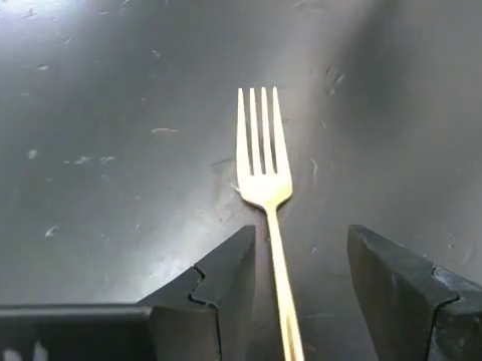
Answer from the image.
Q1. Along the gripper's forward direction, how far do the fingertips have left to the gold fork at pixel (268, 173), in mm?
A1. 64 mm

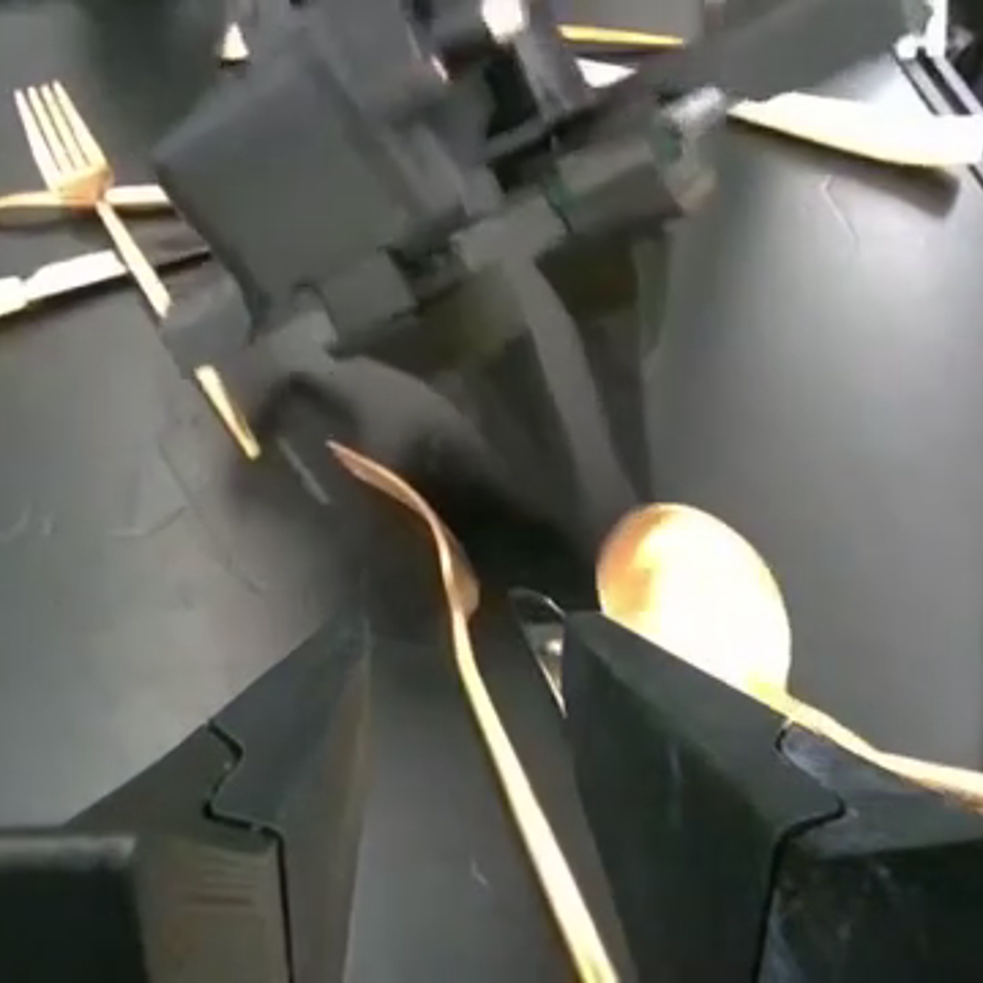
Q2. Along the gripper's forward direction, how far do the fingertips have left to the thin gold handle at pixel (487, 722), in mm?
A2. 84 mm

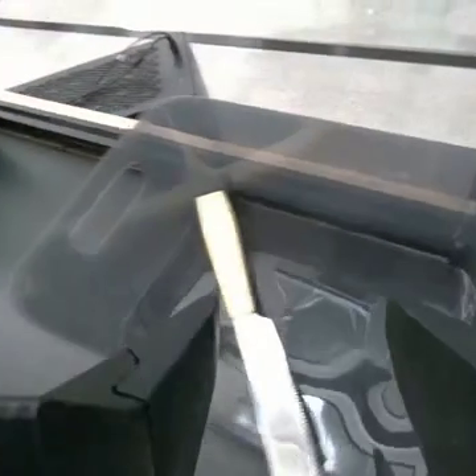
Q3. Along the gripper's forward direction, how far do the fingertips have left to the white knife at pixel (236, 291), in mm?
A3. 115 mm

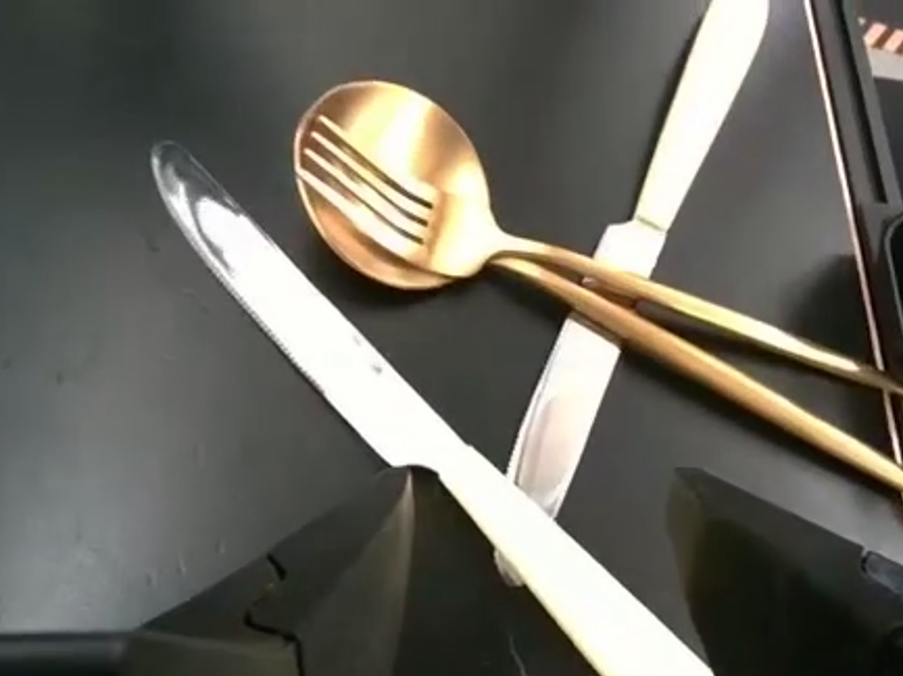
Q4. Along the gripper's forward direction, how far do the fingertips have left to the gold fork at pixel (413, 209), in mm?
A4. 68 mm

